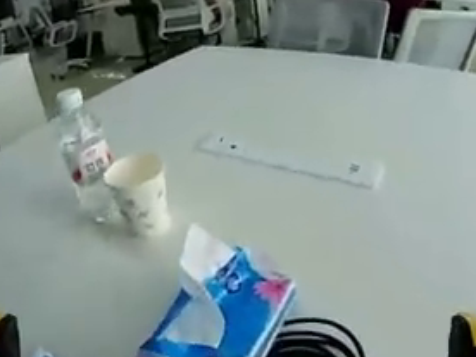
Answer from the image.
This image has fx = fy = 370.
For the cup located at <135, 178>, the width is 0.061m.
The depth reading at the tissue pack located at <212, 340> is 0.231m.
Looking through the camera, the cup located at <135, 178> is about 0.435m away.
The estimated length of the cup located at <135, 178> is 0.101m.
